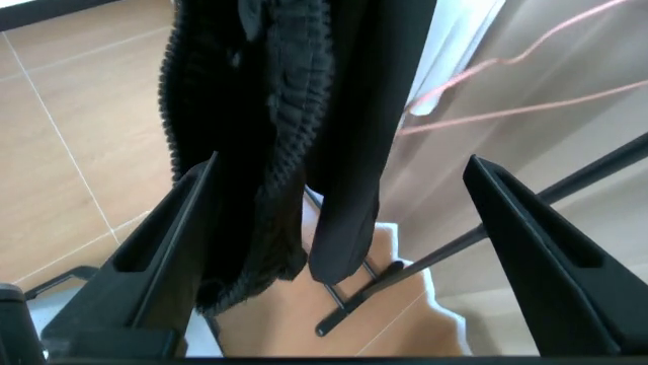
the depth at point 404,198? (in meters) 1.105 meters.
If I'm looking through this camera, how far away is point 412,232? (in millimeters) 1207 millimeters.
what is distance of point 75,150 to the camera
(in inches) 45.5 inches.
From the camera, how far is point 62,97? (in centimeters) 122.9 centimeters.
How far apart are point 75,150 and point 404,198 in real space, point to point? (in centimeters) 116.6 centimeters.
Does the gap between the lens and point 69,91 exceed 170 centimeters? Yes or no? No.
